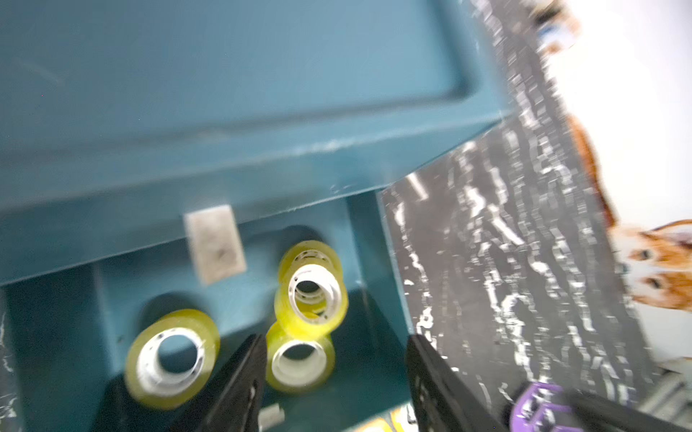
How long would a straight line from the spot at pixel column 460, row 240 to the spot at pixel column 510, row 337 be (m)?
0.140

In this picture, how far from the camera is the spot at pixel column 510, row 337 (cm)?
32.7

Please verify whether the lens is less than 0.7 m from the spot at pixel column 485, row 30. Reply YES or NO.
YES

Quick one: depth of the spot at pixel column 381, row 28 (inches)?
2.6

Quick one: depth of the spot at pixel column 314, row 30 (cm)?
6.1

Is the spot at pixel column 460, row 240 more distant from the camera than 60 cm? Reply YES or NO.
NO

